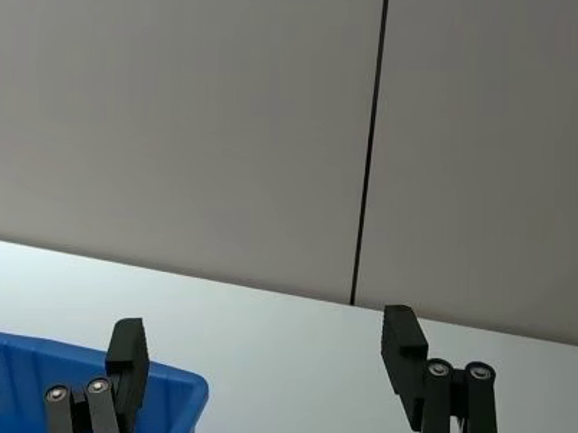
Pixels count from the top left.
Q: how far away is the surface at (485, 315) from the camera in this shot
A: Roughly 56.4 cm from the viewpoint.
Q: Pick the nearer of the surface at (46, 117) and the surface at (568, 71).
A: Looks like the surface at (568, 71).
Q: Depth estimate for the surface at (118, 7), please.
A: 51.1 cm from the camera.
Q: Tell me the distance from the viewpoint to the surface at (325, 425).
A: The camera is 43.9 cm from the surface at (325, 425).
Q: Say the depth of the surface at (498, 164).
A: I'd estimate 49.9 cm.
Q: How far into the scene is the surface at (189, 59), counting from the camera?
A: The camera is 51.8 cm from the surface at (189, 59).
Q: What distance separates the surface at (325, 425) from the surface at (498, 164)?
A: About 26.0 cm.
